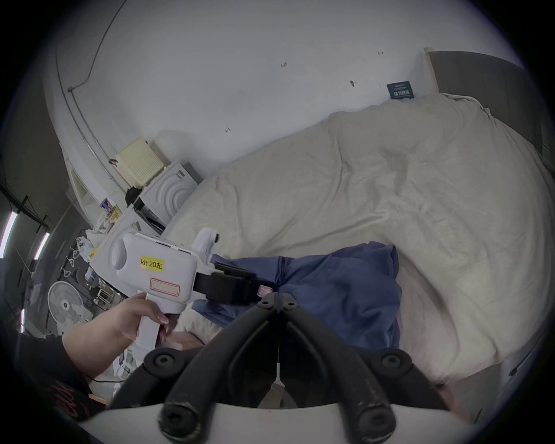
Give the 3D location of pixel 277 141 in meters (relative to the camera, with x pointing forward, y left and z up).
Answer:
(0.995, -0.003, 0.527)

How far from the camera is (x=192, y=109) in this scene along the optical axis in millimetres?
1054

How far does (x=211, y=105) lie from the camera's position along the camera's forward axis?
1014 millimetres

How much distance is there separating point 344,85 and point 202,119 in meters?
1.111

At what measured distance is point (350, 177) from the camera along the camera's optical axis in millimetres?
376

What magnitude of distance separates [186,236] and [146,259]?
59.4 cm

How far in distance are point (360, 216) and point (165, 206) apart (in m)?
1.414

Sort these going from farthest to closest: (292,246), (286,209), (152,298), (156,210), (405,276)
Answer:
(156,210) → (286,209) → (292,246) → (405,276) → (152,298)

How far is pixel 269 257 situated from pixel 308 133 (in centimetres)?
75.8

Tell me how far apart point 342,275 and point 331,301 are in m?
0.038

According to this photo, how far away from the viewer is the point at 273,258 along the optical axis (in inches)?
12.06

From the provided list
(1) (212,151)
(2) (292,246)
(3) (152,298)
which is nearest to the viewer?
(3) (152,298)

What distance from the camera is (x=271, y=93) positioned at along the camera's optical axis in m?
0.882

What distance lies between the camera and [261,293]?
21.5cm

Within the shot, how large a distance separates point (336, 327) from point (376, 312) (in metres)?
0.052

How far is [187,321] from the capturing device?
1.164 feet

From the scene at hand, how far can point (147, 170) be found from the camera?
123.4cm

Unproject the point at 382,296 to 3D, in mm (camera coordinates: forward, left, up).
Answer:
(149, -119, -84)

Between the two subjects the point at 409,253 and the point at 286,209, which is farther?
the point at 286,209

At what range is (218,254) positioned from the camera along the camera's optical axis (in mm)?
453

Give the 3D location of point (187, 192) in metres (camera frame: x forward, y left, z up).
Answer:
(1.385, 0.844, 0.276)

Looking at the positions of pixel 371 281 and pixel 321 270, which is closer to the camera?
pixel 371 281
